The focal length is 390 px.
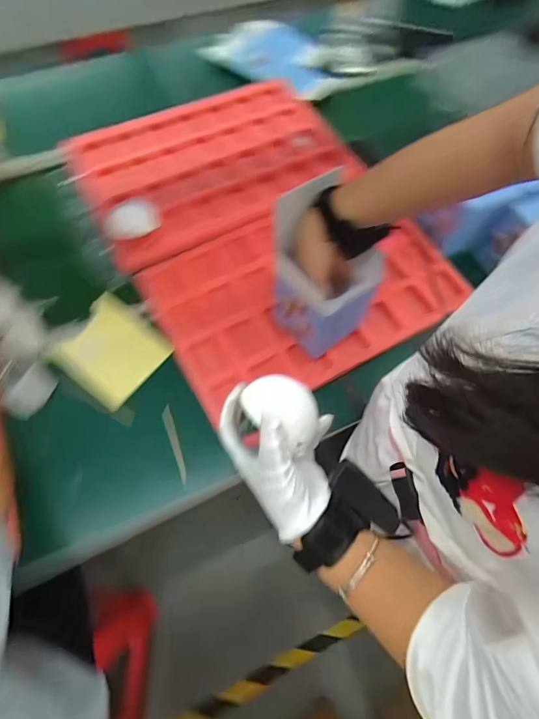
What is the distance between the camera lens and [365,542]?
33.0cm

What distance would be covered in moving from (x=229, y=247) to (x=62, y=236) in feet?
1.08

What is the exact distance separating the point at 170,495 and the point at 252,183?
2.384 ft

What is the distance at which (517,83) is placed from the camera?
1.18 meters

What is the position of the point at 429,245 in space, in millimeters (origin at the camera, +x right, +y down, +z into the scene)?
(293, -210, 709)

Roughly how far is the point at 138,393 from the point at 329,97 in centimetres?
83.5

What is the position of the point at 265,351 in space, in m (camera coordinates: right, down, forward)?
(-0.006, -0.013, 0.605)

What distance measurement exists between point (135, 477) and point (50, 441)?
0.661ft

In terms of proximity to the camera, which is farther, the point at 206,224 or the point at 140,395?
the point at 206,224

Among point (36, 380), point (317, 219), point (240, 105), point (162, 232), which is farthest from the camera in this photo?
point (240, 105)

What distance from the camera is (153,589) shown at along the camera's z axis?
99.3 centimetres

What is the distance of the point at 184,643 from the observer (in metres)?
1.02

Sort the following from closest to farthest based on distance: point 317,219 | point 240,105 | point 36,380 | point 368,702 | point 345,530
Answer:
point 345,530
point 317,219
point 36,380
point 240,105
point 368,702

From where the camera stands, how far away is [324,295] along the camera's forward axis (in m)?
0.53

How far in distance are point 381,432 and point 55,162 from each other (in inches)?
32.96

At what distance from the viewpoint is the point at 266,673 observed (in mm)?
1053

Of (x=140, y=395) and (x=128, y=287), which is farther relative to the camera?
(x=128, y=287)

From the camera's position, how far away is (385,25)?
1.06 metres

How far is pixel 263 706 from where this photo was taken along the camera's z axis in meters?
1.02

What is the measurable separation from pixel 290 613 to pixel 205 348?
896 mm

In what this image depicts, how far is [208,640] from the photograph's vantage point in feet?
3.41

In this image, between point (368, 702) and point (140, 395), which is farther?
point (368, 702)

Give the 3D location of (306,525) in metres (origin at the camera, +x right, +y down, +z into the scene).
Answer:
(0.031, 0.140, 0.326)
